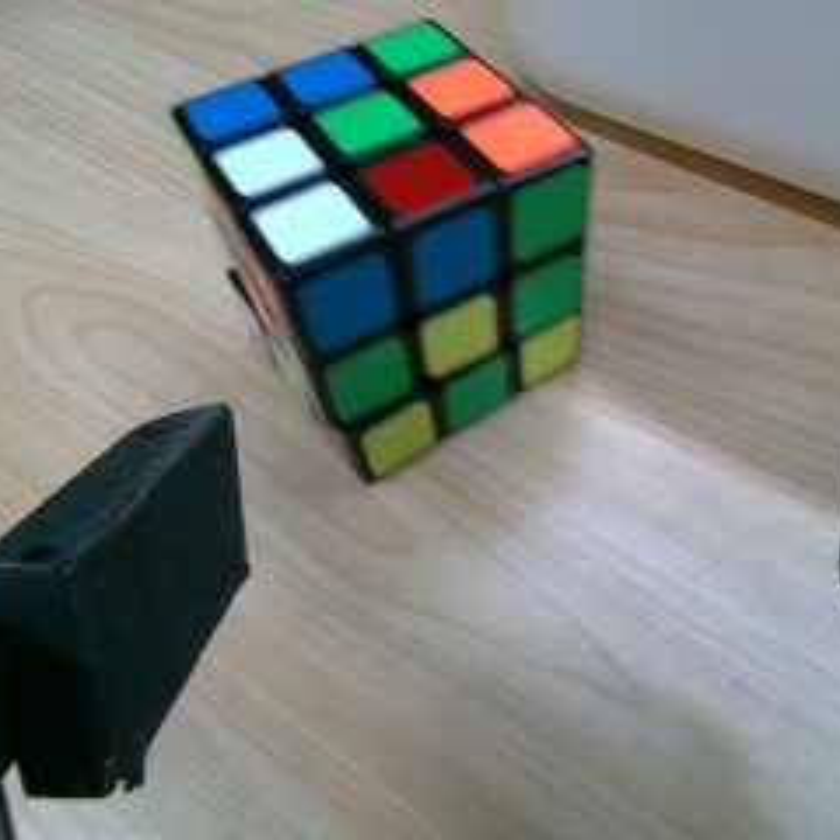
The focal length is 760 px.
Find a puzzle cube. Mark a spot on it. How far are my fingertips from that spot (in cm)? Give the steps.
Where the fingertips would meet: pixel (541, 463), depth ≈ 11.2 cm
Puzzle cube: pixel (397, 246), depth ≈ 11.6 cm
Forward = object depth − fingertip depth = 11.6 − 11.2 = 0.4 cm
Right of the fingertips ≈ -2.2 cm
Down from the fingertips ≈ -3.3 cm
Straight-line distance = √(forward² + right² + down²) = √(0.4² + (-2.2)² + (-3.3)²) = 4.0 cm
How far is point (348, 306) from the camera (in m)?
0.119
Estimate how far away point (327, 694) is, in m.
0.130
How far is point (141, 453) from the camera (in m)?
0.080
